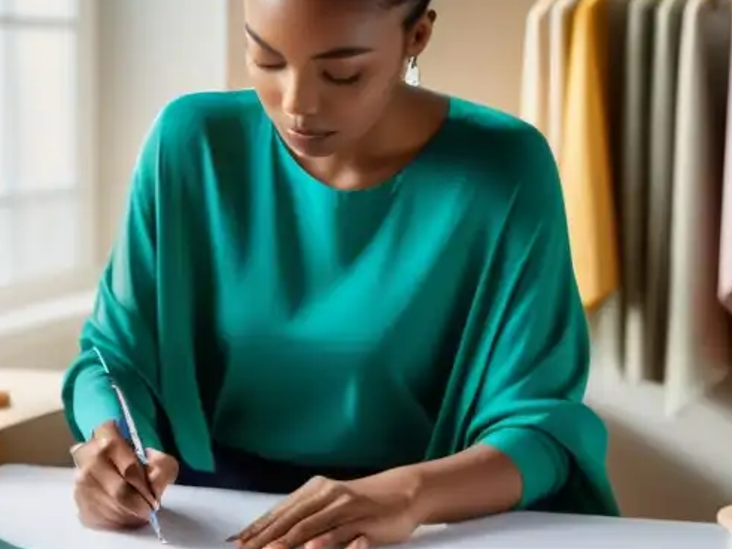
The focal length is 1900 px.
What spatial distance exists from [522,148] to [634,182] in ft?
4.33

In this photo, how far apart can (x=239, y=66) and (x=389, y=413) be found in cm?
167

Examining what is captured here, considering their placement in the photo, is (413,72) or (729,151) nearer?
(413,72)

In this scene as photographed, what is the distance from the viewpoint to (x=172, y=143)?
6.51ft

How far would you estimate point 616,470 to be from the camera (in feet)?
11.6

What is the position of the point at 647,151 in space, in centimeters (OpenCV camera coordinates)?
(48, -21, 327)

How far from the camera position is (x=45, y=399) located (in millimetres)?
2266

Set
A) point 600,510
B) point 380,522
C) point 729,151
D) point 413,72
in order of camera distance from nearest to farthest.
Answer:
point 380,522 → point 600,510 → point 413,72 → point 729,151

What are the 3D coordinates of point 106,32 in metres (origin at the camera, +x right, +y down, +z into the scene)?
(-0.48, -0.45, 3.53)

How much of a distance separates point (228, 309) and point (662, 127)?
1.45 metres

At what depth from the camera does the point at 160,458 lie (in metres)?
1.65

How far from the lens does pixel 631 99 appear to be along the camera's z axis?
3223 mm

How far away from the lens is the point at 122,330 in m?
1.94

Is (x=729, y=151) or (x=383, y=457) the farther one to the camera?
(x=729, y=151)

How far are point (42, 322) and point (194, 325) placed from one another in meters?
1.18

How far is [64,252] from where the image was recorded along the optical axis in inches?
137

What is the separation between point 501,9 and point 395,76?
1.80 metres

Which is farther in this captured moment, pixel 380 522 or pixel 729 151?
pixel 729 151

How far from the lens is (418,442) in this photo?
1.95m

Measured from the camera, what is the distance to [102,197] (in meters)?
3.57

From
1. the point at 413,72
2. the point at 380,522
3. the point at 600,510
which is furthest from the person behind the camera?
the point at 413,72

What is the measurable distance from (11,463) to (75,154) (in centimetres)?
146

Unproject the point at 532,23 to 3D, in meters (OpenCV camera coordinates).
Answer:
(0.29, -0.43, 3.28)
